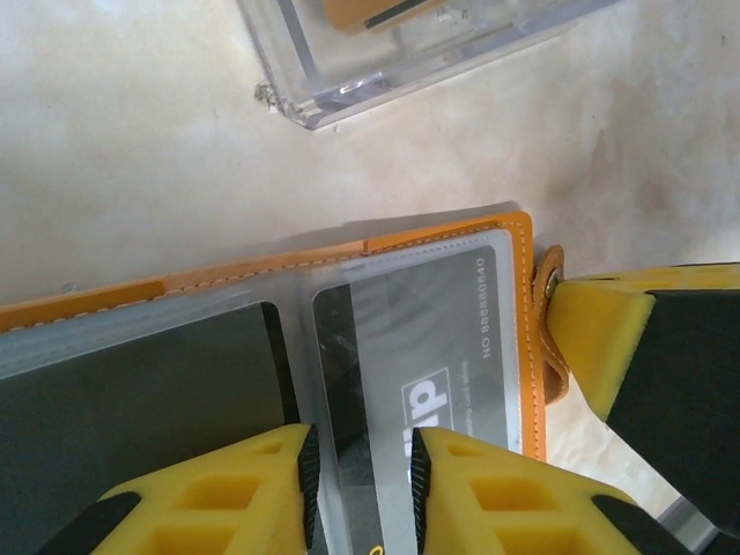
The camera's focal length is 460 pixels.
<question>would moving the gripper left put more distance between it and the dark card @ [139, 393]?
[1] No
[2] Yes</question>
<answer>1</answer>
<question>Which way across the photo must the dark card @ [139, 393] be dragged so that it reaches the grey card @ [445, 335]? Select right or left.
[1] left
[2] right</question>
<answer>2</answer>
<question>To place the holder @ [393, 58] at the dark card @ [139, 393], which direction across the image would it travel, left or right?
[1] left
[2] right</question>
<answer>1</answer>
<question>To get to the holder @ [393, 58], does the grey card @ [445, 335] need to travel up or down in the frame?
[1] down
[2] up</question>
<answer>2</answer>
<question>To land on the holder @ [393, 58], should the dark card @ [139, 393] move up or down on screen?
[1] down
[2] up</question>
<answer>2</answer>
